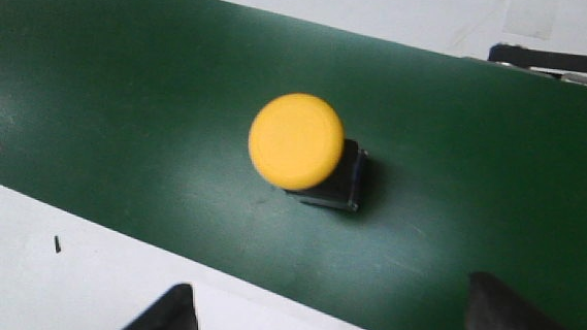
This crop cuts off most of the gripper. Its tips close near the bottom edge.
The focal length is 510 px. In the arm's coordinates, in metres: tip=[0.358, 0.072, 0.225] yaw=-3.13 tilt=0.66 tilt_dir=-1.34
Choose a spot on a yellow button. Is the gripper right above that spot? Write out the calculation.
Yellow button: pixel (296, 131)
Going straight down, the gripper lands at: (387, 323)
Gap right in the image ≈ -0.022 m
Gap up in the image ≈ 0.065 m
Image right, in the arm's axes = (cos(yaw), sin(yaw)) = (cos(-3.13), sin(-3.13)) = (-1.000, -0.012)
Image up, in the arm's axes = (-sin(yaw), cos(yaw)) = (0.012, -1.000)
Move = gap right × image right + gap up × image up = -0.022 × (-1.000, -0.012) + 0.065 × (0.012, -1.000) = (0.023, -0.065) m
Target = tip + move = (0.358, 0.072) + (0.023, -0.065) = (0.381, 0.007) m
Length of the move = √(0.023² + (-0.065)²) = 0.069 m
Lined up (within 0.02 m)? 0.069 ≥ 0.02, so no
